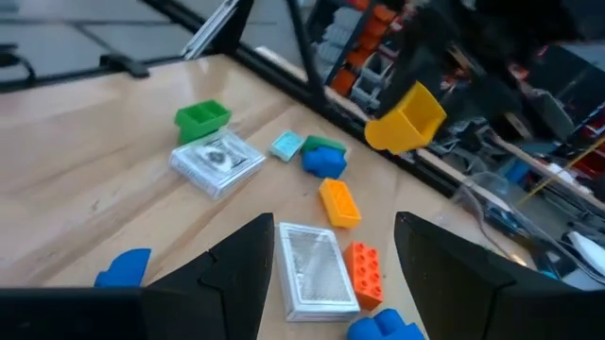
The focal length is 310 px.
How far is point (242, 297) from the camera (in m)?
0.070
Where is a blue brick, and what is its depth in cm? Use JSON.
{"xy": [286, 144], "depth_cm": 44.0}
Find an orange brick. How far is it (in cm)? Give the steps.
Position in the image: (362, 261)
Endpoints: (356, 242), (376, 306)
Size in the image = sqrt((376 - 356)**2 + (306 - 242)**2) = 67 px
Real size ~ 6.6 cm
Depth = focal length * real size / size in the image = 310 * 6.6 / 67 = 30.5 cm
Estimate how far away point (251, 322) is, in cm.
7.8
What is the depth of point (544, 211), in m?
3.709
